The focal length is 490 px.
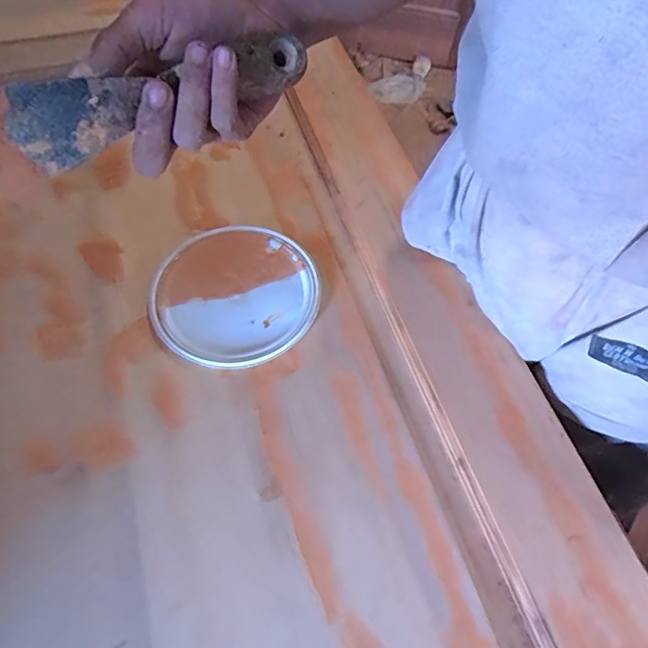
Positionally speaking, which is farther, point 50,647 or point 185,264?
point 185,264

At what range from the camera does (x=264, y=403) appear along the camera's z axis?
475 millimetres

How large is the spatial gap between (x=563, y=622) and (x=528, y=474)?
111 mm

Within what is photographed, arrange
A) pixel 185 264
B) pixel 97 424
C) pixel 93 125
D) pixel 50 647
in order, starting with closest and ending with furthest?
pixel 93 125 → pixel 50 647 → pixel 97 424 → pixel 185 264

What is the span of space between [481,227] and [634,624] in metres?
0.331

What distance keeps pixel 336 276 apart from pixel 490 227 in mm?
196

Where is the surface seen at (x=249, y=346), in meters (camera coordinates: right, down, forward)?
(-0.076, 0.022, 0.503)

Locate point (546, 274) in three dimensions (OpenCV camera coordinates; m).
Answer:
(0.165, -0.037, 0.366)

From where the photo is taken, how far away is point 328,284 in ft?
1.806

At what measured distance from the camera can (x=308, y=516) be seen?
422 millimetres

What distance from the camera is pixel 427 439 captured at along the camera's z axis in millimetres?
464

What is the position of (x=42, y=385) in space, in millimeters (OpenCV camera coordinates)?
(-272, 60, 477)

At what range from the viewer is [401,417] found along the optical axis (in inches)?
18.77

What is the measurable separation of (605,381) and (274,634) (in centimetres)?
34.0

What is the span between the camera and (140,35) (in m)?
0.261

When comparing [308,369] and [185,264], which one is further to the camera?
[185,264]

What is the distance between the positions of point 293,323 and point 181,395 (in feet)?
0.433

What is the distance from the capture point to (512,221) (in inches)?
14.68

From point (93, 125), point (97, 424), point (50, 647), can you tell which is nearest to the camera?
point (93, 125)

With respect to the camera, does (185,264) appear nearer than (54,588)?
No

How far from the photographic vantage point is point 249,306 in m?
0.528

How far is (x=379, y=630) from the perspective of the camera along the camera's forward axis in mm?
382

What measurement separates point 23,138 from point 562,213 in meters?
0.293
